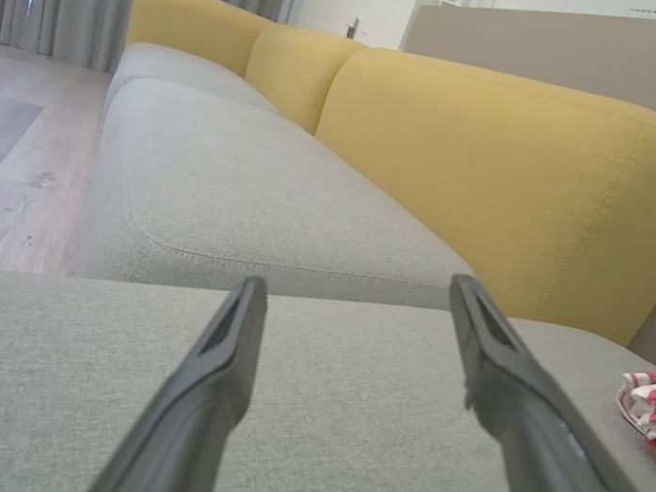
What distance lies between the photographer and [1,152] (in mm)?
1402

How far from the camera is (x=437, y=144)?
3.267 ft

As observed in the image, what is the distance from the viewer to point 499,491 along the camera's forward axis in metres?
0.239

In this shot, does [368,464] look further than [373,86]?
No

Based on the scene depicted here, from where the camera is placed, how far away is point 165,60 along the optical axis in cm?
189.6

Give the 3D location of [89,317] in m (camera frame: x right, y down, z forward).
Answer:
(-0.141, 0.042, 0.282)

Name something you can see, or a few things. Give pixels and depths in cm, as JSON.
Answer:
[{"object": "yellow back cushion", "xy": [507, 175], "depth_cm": 80.0}]

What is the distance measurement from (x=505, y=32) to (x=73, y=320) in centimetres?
140.8

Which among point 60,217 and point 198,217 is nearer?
point 198,217

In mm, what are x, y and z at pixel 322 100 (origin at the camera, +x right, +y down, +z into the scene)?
(-16, -513, 1642)

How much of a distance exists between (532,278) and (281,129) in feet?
2.481

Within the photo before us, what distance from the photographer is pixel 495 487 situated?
240mm

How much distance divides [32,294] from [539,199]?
69.3 cm

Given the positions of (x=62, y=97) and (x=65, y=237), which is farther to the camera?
(x=62, y=97)

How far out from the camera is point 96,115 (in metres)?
2.113

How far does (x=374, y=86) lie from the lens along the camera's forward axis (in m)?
1.297

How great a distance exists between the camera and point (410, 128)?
110.3 centimetres

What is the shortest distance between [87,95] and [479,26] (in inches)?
76.11
